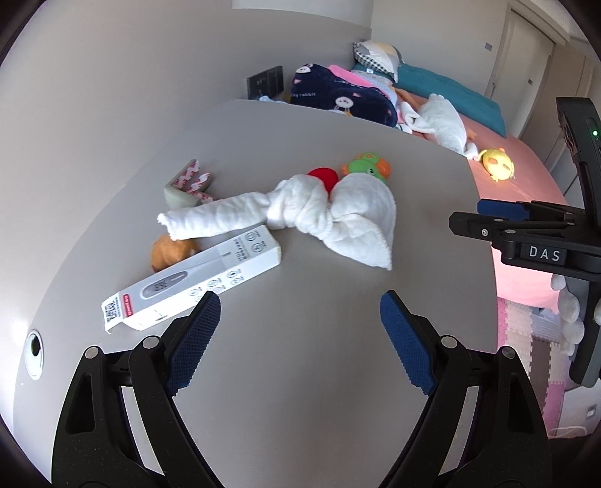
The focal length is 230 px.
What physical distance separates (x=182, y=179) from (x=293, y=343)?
0.198 m

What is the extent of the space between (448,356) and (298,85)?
0.658 meters

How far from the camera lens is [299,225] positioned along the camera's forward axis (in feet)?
0.624

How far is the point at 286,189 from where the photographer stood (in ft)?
0.598

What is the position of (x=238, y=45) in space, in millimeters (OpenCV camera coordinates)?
(-130, -400, 342)

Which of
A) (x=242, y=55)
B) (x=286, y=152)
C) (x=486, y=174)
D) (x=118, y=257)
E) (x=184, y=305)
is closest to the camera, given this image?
(x=184, y=305)

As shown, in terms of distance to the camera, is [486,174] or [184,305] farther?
[486,174]

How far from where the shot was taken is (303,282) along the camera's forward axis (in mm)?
187

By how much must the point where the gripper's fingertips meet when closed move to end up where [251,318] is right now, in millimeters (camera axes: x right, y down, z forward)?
(-38, 25, 36)

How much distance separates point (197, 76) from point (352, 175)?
33.0cm

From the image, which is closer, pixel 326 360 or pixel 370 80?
pixel 326 360

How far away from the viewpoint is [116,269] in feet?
0.586

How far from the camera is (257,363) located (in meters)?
0.146

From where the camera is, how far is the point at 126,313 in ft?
0.435

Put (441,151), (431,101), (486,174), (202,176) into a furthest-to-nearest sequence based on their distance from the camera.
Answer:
(431,101) → (486,174) → (441,151) → (202,176)

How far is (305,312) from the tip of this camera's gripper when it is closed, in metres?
0.046

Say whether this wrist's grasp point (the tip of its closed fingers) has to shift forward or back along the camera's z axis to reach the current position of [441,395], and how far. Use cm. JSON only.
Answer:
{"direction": "back", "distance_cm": 8.5}

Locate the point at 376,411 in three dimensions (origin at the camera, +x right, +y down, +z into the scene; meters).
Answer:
(0.054, 0.124, 0.125)

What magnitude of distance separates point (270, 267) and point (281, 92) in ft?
1.935

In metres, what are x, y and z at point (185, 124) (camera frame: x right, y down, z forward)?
(-0.199, -0.198, 0.327)

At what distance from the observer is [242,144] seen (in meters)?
0.307

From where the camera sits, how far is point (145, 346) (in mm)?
63

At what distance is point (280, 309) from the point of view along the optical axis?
0.172 metres

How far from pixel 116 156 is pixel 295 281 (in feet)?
0.942

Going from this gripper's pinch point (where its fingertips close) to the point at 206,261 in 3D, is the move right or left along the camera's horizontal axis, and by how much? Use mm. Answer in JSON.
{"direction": "left", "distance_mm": 71}

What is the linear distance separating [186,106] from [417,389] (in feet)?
1.566
